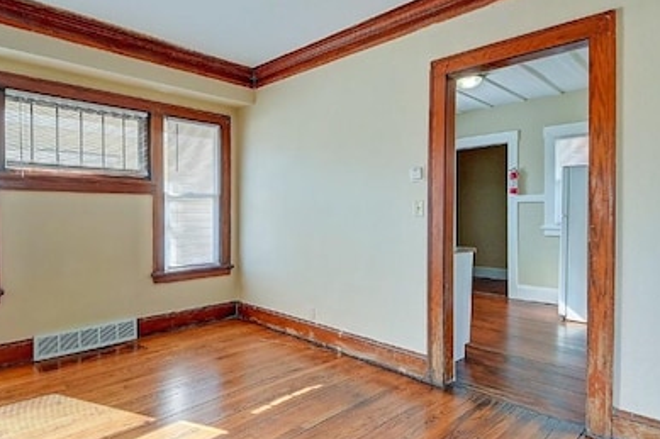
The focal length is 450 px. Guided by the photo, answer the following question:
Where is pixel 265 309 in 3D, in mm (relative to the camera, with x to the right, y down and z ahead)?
(-675, 913, 4460)

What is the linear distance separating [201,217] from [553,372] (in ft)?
10.9

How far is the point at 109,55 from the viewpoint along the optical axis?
340 centimetres

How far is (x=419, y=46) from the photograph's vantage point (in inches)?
126

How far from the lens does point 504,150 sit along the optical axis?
828 cm

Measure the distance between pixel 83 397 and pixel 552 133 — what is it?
227 inches

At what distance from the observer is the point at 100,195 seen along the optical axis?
3.65m

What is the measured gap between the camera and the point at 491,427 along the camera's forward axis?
8.28 ft

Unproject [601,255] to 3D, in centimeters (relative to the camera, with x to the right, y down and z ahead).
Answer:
(138, 19, 245)

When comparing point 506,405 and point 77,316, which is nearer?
point 506,405

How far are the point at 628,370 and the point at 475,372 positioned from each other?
3.69 feet

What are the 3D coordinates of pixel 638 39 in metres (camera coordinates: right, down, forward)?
(1.50, -0.88, 2.37)

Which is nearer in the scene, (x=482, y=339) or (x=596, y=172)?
(x=596, y=172)

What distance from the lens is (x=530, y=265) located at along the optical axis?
6.07 metres

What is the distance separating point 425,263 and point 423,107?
1.09 metres

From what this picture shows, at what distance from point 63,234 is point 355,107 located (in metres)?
2.58

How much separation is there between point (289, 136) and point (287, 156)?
0.19 metres

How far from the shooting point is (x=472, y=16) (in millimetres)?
2946

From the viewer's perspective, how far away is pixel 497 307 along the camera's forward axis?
561cm

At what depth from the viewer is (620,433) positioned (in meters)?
2.39

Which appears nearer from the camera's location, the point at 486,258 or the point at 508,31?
the point at 508,31

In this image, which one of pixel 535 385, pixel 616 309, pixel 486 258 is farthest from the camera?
pixel 486 258

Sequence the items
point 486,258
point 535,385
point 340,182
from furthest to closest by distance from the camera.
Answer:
point 486,258 → point 340,182 → point 535,385
